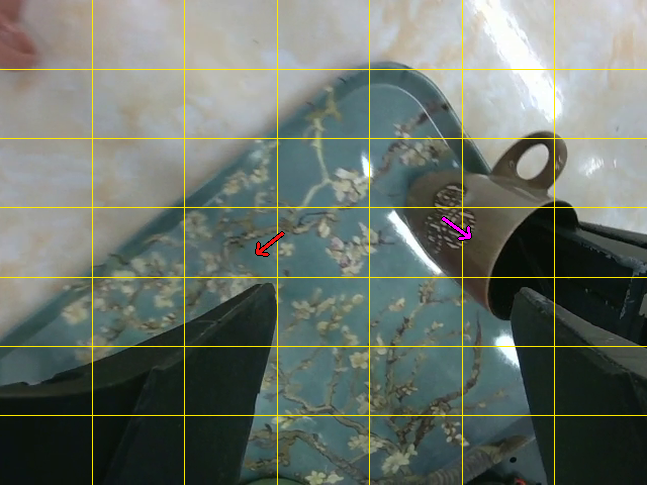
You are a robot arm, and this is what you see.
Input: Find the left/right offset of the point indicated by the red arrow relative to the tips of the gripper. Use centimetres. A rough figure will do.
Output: left 9
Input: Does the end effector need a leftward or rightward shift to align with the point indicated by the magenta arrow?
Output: right
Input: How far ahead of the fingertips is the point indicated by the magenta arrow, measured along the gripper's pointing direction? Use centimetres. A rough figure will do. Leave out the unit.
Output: 6
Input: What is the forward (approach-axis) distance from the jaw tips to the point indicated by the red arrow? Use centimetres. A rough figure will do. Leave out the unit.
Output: 10
